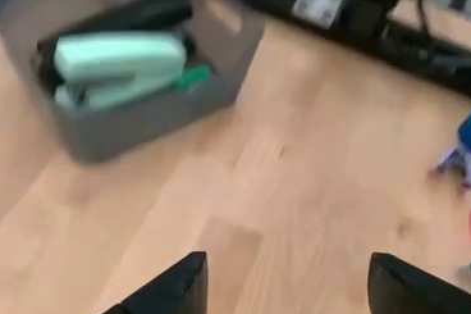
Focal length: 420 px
The axial distance from the jaws to the mint-green stapler located at 118,57 is 266 millimetres.
For a straight-on approach to the mint-green stapler located at 118,57, shift the end effector 118 millimetres to the left and 44 millimetres up.
